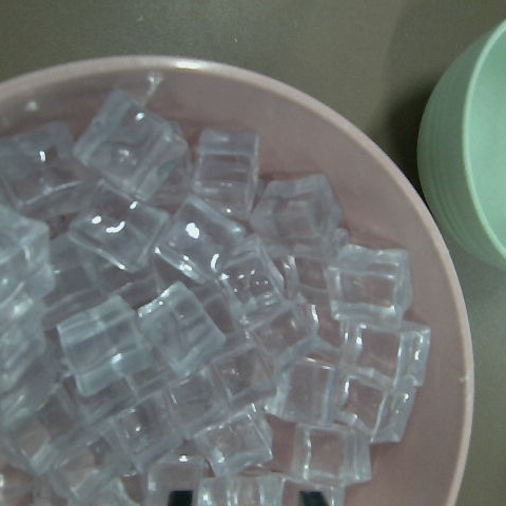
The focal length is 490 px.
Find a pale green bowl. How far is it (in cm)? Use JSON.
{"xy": [481, 123], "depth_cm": 28.0}
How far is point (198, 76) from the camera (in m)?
0.143
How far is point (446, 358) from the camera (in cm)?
16.8
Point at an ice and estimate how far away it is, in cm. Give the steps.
Pixel: (228, 160)
Edge pixels: (221, 211), (232, 132)
Apparent size = sqrt((232 - 221)^2 + (211 - 132)^2) = 80 px
Physical size: about 2.8 cm
Depth = focal length * physical size / apparent size = 490 * 2.8 / 80 = 17.1 cm
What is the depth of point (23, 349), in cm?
15.0
